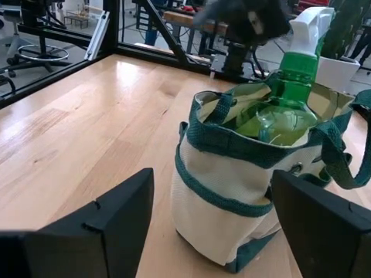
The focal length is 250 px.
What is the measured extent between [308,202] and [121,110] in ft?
1.341

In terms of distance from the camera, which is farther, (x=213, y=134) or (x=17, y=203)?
(x=17, y=203)

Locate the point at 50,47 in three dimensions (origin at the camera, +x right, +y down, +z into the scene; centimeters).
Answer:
(-143.8, -97.9, 269.8)

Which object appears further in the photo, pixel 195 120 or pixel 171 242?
pixel 171 242

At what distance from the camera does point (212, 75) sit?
68.9 centimetres

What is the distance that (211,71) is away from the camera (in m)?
0.688

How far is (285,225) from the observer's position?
9.2 cm

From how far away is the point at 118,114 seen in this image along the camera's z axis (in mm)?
431

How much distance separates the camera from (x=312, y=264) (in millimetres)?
76

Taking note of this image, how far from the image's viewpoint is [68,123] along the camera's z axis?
0.384 meters

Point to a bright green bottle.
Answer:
(285, 108)

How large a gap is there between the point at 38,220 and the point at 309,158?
23.7 centimetres

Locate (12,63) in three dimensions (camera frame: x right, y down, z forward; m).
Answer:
(-1.663, -0.727, 2.442)

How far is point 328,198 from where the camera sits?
0.075 m

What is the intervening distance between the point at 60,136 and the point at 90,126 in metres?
0.047

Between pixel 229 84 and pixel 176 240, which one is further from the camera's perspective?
pixel 229 84

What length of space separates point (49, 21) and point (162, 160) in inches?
26.74

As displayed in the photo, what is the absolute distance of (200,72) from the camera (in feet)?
2.341
